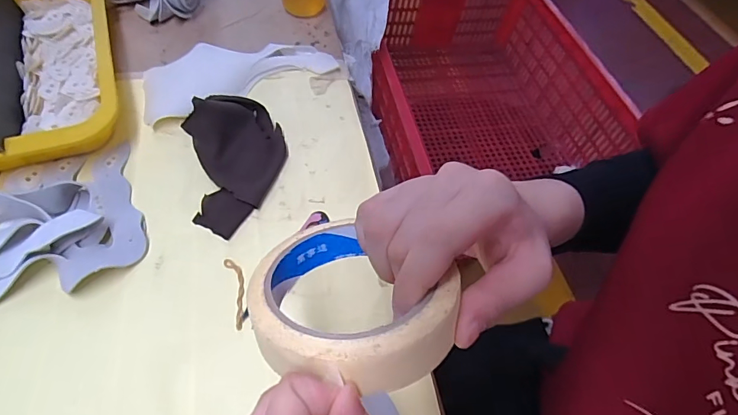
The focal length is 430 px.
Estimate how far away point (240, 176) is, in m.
0.360
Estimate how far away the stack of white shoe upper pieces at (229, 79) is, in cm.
45.3
